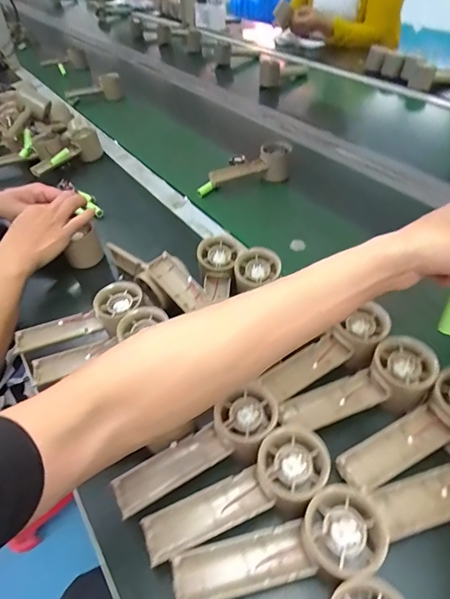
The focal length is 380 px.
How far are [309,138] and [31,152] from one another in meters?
0.648

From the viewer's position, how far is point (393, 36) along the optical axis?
1.561 meters

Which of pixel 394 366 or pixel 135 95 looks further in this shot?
pixel 135 95

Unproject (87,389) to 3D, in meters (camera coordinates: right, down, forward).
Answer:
(-0.083, 0.055, 0.228)

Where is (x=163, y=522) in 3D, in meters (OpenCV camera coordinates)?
(-0.050, 0.181, 0.307)

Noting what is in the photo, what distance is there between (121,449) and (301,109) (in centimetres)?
134.9

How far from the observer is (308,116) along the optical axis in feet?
4.479

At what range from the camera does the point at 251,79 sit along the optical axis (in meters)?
1.262

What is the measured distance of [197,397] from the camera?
248 millimetres

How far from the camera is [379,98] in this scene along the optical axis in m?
1.992

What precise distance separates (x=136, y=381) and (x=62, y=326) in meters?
0.262

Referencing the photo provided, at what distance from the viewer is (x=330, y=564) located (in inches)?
10.47

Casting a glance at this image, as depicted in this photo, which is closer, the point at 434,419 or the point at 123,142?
the point at 434,419

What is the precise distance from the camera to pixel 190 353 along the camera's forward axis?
0.242 m

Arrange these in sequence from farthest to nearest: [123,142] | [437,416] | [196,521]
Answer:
[123,142]
[437,416]
[196,521]

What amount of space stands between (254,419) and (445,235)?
0.217 m

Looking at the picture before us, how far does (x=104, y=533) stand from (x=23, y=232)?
1.278 ft

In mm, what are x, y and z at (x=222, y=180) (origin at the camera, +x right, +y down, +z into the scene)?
(-4, -221, 699)

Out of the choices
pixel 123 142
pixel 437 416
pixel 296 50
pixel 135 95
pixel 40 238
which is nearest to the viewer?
pixel 437 416

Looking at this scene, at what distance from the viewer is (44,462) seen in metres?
0.203

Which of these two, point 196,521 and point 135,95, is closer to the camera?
point 196,521

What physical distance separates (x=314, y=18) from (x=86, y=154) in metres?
1.083

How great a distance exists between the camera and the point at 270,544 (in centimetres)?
29.5
